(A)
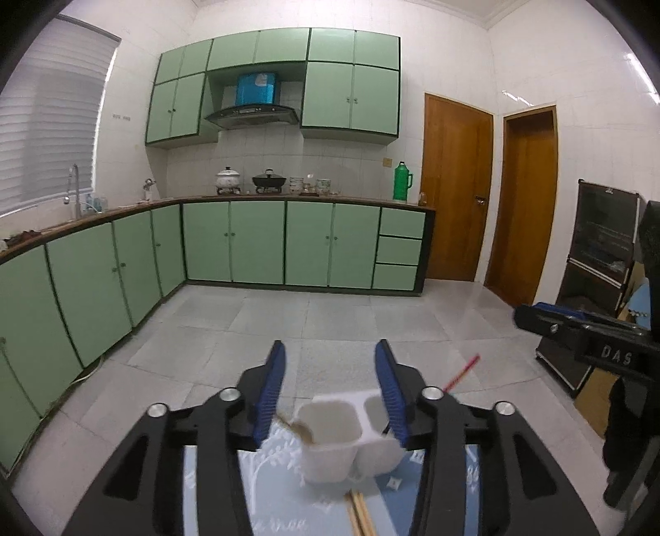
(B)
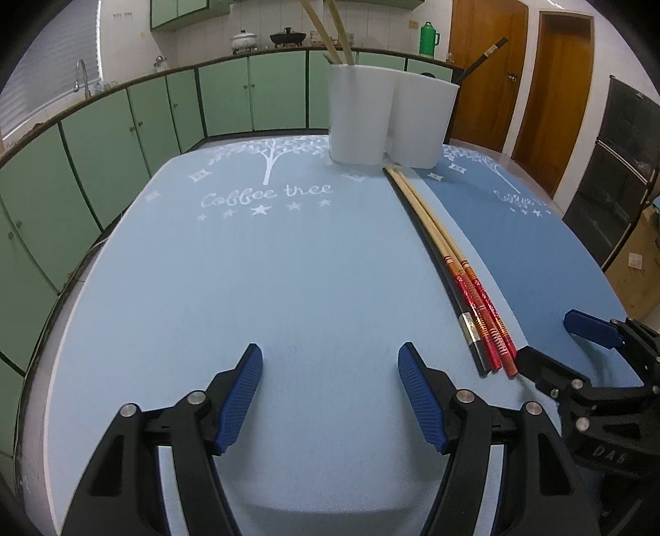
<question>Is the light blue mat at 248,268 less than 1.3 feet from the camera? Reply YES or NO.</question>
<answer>YES.</answer>
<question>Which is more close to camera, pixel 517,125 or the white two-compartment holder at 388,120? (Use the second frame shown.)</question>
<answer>The white two-compartment holder at 388,120.</answer>
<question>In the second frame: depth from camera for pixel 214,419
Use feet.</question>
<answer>0.2 feet.</answer>
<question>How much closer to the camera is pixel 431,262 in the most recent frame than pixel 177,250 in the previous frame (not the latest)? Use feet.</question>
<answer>5.6 feet.</answer>
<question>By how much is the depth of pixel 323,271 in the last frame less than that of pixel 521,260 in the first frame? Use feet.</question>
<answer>6.2 feet.</answer>
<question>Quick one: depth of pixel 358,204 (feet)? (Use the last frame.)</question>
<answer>0.7 feet.</answer>
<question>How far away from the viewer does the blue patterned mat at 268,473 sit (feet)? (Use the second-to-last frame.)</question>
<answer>0.9 feet.</answer>
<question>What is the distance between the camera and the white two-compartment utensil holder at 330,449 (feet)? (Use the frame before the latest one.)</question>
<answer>0.7 feet.</answer>
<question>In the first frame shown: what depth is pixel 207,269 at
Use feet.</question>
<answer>6.7 feet.</answer>
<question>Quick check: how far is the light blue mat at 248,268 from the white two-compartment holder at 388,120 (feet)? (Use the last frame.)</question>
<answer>0.7 feet.</answer>
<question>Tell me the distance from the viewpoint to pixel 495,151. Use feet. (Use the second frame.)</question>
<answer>6.9 feet.</answer>
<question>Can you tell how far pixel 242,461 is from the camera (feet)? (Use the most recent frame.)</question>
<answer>0.3 feet.</answer>
